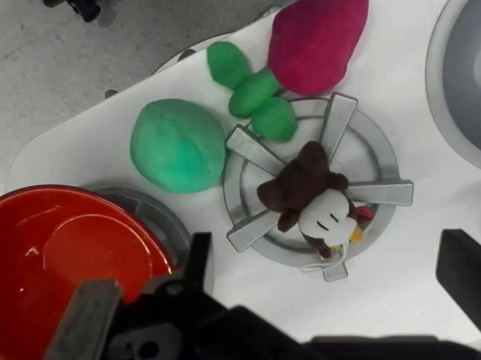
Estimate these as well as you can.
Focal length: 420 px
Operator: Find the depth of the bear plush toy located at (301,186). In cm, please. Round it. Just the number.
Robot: 28
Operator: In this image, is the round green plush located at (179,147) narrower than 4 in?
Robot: yes
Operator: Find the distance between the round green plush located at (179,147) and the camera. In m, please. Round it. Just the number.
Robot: 0.27
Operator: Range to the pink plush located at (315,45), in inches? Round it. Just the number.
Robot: 10
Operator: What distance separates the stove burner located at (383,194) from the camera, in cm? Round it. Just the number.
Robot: 30
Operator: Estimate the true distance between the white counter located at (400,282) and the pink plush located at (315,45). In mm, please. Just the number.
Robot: 201
